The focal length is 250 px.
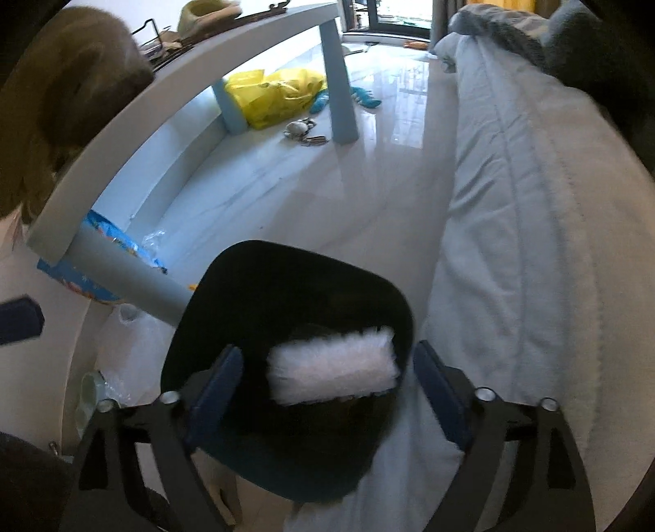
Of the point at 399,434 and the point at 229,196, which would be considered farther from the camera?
the point at 229,196

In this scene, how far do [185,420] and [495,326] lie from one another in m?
0.146

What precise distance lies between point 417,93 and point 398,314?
1.074 meters

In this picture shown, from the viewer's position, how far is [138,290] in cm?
24.5

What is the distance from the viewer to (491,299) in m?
0.125

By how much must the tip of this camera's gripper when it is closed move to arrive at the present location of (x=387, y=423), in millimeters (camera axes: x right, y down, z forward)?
(49, 84, 48)

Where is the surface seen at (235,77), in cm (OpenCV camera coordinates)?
(-33.3, -72.9, 66.3)

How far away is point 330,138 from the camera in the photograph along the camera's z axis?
2.398 feet

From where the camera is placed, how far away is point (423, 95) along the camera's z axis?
80.5cm

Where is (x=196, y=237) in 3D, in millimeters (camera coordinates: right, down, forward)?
(-374, -113, 651)

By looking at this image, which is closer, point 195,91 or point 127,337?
point 195,91

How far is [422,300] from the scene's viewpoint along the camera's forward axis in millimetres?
485

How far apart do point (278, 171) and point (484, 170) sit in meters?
0.627

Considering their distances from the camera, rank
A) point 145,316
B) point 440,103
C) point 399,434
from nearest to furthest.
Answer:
point 399,434
point 145,316
point 440,103

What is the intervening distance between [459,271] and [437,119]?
83.4 cm

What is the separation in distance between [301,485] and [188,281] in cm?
57.4

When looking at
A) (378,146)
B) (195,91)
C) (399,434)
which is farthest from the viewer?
(378,146)

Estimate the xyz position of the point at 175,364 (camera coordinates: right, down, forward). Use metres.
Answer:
(-0.162, 0.095, 0.222)

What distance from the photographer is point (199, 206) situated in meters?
0.702

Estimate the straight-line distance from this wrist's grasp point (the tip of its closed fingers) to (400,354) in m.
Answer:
0.099

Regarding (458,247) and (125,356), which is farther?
(125,356)

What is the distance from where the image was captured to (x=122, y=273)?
8.46 inches

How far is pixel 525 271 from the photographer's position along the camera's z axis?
0.336 feet

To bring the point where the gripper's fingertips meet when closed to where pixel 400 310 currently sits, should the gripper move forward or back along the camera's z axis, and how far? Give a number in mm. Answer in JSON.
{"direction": "forward", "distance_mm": 81}

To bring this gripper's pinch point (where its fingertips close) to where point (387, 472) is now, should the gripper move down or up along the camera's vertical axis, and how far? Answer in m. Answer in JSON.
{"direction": "down", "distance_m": 0.100}

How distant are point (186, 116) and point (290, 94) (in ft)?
1.286

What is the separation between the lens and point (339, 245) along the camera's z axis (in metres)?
0.567
